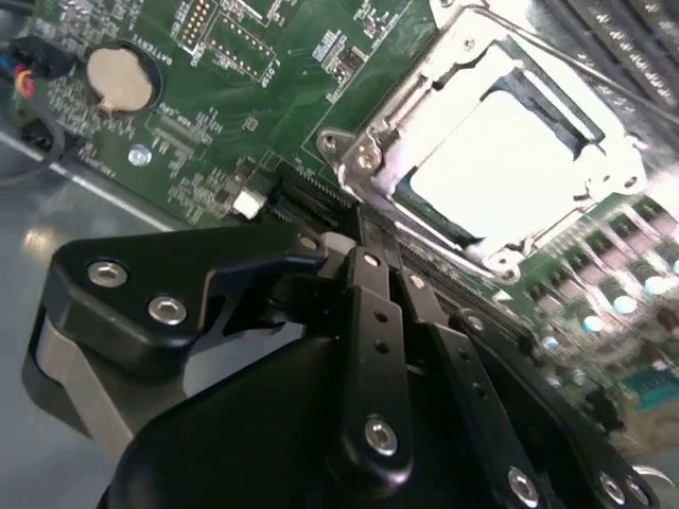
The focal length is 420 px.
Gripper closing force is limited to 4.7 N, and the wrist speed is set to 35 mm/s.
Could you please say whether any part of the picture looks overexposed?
Yes, the shiny metal surface in the processor socket is washed out to bright white.
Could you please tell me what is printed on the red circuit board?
The circuit board is green, not red.
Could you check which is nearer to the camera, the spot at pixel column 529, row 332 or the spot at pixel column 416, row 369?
spot at pixel column 416, row 369
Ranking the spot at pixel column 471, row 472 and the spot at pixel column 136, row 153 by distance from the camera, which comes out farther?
spot at pixel column 136, row 153
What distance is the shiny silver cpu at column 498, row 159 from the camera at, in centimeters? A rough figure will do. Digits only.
14
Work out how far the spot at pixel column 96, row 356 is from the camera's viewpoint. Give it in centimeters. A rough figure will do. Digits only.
7
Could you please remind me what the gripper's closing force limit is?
The gripper's closing force is limited to 4.7 N.
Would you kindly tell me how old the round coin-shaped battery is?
I'm sorry, but the battery's age can't be told from a photo.
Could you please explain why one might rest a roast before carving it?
Resting lets the juices settle, so less of them run out when the meat is carved.
